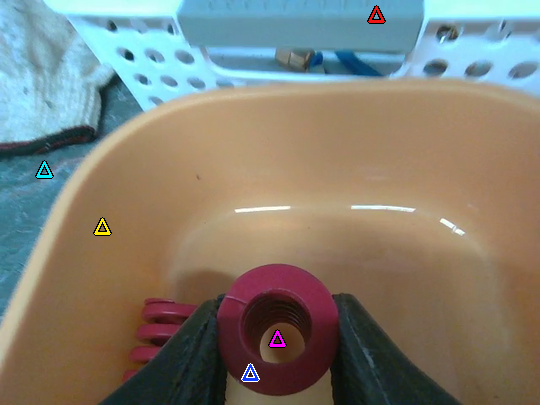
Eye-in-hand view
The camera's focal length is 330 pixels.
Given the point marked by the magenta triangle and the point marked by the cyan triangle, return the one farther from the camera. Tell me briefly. The point marked by the cyan triangle is more distant.
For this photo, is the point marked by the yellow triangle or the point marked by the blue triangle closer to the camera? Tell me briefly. I'd say the point marked by the blue triangle.
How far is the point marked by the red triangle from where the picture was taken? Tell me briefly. That's 9.5 cm.
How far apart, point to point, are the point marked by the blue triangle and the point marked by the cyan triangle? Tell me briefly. About 17.9 cm apart.
